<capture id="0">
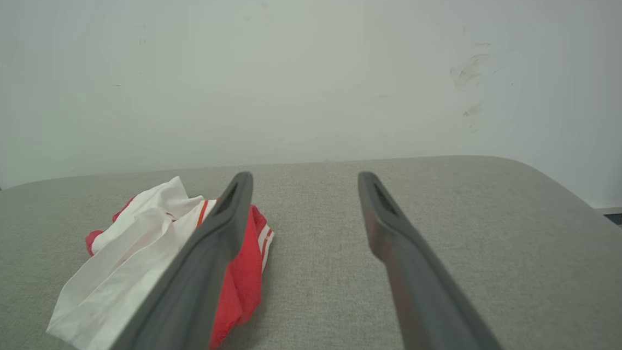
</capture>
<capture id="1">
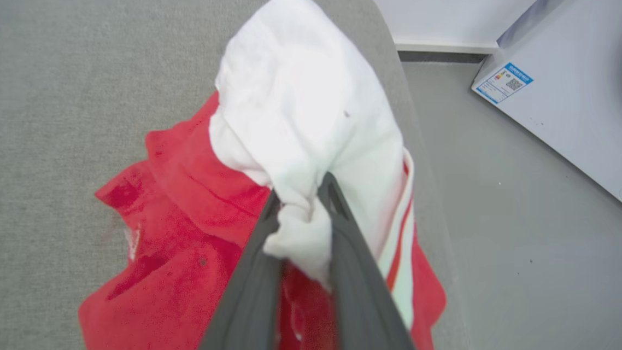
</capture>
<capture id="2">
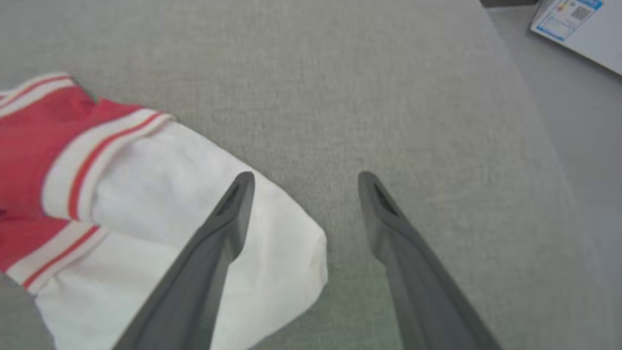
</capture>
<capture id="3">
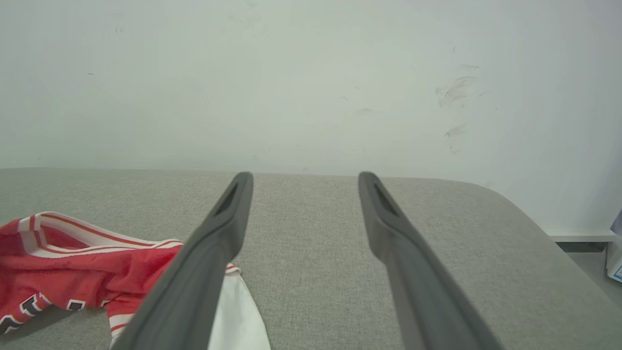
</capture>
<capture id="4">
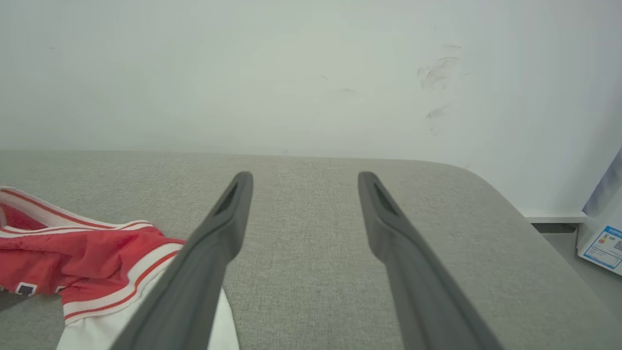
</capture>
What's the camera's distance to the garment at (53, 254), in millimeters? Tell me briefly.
Estimated at 211 millimeters.
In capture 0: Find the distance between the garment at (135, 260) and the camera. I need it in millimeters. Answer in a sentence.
The garment at (135, 260) sits about 215 millimeters away.
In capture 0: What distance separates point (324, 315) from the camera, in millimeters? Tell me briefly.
229 millimeters or so.
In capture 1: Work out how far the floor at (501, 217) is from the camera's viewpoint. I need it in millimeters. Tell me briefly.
About 648 millimeters.
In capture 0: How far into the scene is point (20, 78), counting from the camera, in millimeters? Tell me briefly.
Estimated at 657 millimeters.
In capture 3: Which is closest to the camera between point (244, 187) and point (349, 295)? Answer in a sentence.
That would be point (244, 187).
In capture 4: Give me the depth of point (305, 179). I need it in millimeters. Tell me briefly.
Approximately 396 millimeters.
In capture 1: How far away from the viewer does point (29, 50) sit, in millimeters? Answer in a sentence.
That's 189 millimeters.
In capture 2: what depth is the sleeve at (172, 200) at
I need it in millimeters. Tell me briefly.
Depth: 134 millimeters.
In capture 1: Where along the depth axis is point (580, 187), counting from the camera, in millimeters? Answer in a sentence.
I'd estimate 718 millimeters.
